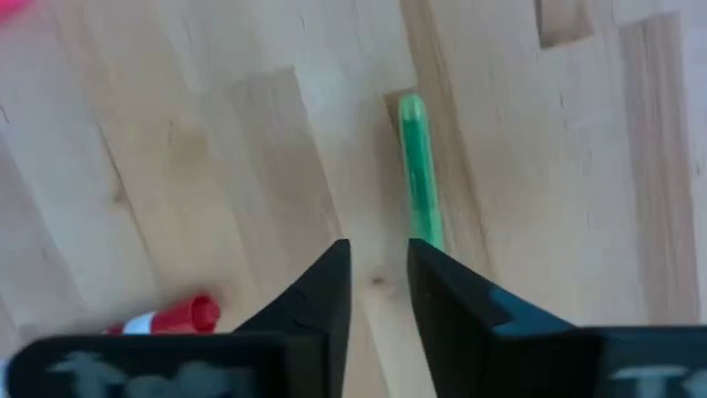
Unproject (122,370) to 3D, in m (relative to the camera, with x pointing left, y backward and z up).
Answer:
(0.022, -0.035, -0.017)

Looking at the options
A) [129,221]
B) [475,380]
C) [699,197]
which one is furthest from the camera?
[129,221]

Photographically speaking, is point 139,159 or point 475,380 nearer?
point 475,380

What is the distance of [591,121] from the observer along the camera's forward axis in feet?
0.43

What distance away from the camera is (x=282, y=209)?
15.4 cm

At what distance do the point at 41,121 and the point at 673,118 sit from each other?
25.4cm

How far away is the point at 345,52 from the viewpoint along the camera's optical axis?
0.445ft

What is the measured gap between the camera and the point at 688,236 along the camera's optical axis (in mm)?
138

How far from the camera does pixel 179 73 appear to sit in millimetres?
145

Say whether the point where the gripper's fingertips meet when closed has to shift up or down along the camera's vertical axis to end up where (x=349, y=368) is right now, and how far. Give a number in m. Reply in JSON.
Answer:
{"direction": "down", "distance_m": 0.064}

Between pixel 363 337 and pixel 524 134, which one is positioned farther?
pixel 363 337

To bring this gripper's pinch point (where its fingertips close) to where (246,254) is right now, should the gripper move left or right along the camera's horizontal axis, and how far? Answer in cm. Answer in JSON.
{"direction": "left", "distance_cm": 5.7}

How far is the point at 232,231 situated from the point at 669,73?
17.8cm

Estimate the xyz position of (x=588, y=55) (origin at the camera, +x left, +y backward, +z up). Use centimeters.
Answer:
(-8.4, -12.6, 5.0)

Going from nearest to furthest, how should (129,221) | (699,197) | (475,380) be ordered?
(475,380) < (699,197) < (129,221)

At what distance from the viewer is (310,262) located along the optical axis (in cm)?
15.9

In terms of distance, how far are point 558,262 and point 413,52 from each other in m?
0.10

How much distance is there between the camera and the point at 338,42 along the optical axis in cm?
13.5

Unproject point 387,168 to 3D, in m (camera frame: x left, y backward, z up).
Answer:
(-0.015, -0.145, 0.011)

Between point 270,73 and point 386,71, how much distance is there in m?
0.04

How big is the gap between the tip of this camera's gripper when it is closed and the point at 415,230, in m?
0.04

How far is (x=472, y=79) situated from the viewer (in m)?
0.13

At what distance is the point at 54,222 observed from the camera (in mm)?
169

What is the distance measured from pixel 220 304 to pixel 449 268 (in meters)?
0.12

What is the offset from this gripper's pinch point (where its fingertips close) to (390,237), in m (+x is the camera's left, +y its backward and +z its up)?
(-0.006, -0.043, 0.001)

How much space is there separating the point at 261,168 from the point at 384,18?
7.6cm

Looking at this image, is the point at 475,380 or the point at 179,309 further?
the point at 179,309
